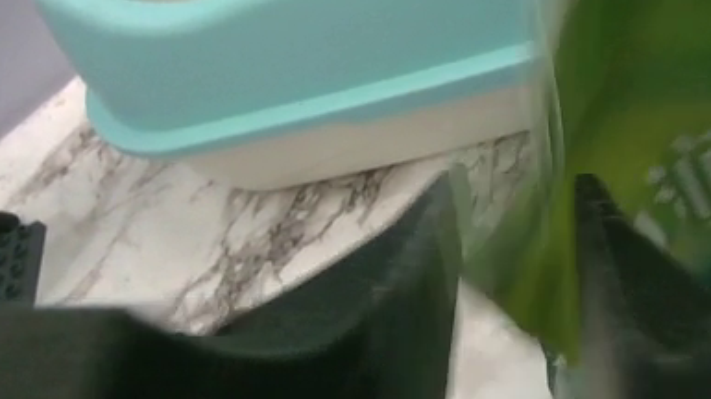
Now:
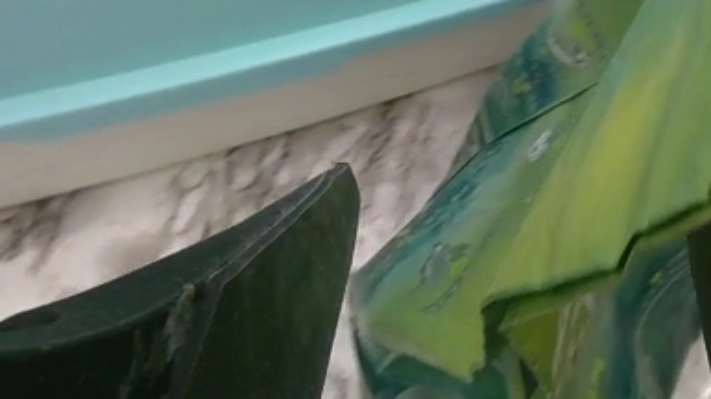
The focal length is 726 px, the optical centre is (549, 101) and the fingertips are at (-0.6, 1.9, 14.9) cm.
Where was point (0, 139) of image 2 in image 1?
[332, 121]
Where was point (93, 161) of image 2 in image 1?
[395, 143]
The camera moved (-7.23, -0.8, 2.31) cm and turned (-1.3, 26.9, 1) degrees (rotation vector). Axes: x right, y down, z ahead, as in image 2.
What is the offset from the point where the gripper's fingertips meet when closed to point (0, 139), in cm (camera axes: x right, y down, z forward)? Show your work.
In image 1: (332, 121)
Lens distortion: small
With the camera's turn undone = (332, 121) rotated by (1.3, -26.9, -1) degrees = (-140, 117)
Parallax in x = -140 - 0 = -140 px
Pixels from centre = -140 - 549 = -689 px
Depth = (focal length × move right - pixels from centre × move ahead) / parallax = (726 × (-7.23) - (-689) × 2.31) / (-140) = (-5248.98 - (-1591.59)) / (-140) = -3657.39 / (-140) = 26.1 cm
Right of the camera ≈ -20.0 cm
Down from the camera ≈ 1.4 cm
Offset = (right, down, depth) - fingertips = (-20.0, 1.4, 26.1) - (-0.6, 1.9, 14.9) = (-19.4, -0.5, 11.2) cm
Between the fingers? no
